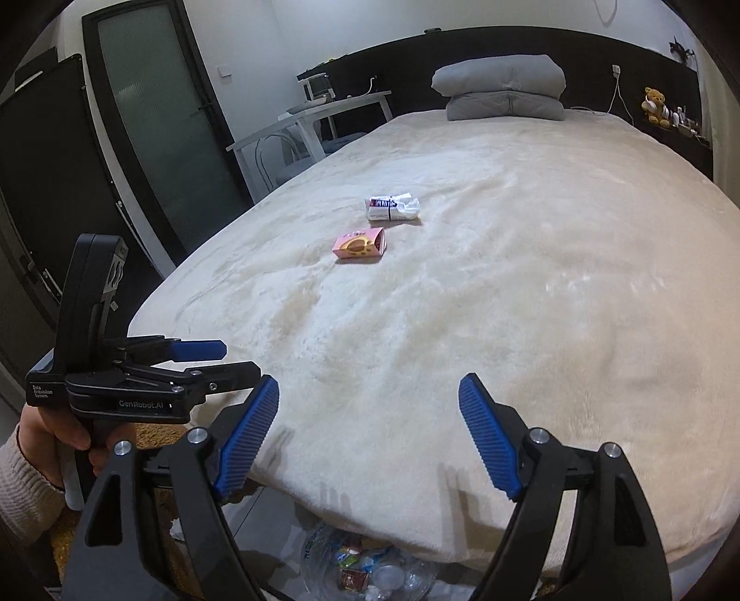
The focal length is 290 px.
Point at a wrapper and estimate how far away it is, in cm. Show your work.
Location: (392, 209)
Endpoints: (366, 211), (420, 206)
Span in the image = √((420 − 366)² + (211 − 206)²) = 54 px
True span ≈ 7.6 cm
Depth = focal length × true span ÷ span in the image = 290 × 7.6 ÷ 54 = 40.8 cm
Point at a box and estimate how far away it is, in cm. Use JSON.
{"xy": [360, 247], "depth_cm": 34.3}
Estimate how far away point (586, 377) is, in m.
0.16
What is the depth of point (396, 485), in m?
0.17
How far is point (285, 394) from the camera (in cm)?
25.2
